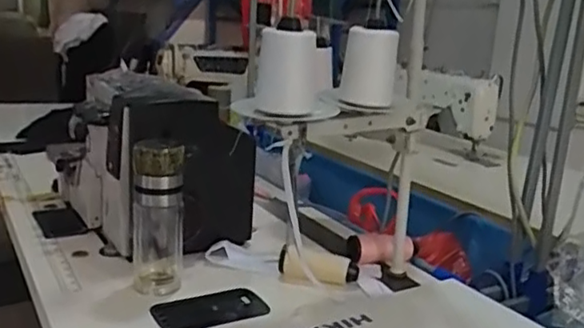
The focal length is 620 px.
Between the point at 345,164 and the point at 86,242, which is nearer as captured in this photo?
the point at 86,242

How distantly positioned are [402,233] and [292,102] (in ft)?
1.018

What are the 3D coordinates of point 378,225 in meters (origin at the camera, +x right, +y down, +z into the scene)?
(0.157, 0.110, 1.115)

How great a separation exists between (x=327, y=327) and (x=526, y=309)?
39.0cm

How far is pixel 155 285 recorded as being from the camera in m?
0.838

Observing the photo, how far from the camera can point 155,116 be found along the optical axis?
2.934 feet

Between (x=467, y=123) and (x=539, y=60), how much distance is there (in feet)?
2.523

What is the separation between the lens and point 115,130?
3.098 feet

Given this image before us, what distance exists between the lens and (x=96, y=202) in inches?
43.63

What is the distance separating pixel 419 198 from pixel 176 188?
0.687 metres

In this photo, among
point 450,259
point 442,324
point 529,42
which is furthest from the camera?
point 450,259

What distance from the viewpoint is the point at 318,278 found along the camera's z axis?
0.872 m

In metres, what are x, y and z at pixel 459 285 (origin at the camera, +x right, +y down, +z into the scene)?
(0.241, 0.174, 0.888)

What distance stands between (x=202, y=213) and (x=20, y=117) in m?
1.339

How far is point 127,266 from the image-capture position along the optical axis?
2.963ft

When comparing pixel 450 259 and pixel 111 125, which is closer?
pixel 111 125

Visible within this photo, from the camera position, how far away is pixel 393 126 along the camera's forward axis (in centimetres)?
86.1

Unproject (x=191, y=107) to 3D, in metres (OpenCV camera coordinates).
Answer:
(-0.149, -0.084, 0.916)

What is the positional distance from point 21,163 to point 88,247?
561 mm

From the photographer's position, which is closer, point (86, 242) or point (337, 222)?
point (86, 242)

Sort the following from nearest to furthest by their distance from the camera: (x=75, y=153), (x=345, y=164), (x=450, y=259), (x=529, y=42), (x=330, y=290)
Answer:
(x=330, y=290) < (x=529, y=42) < (x=75, y=153) < (x=450, y=259) < (x=345, y=164)

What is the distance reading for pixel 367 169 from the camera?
1.864 metres

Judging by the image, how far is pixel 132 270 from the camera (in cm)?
88.1
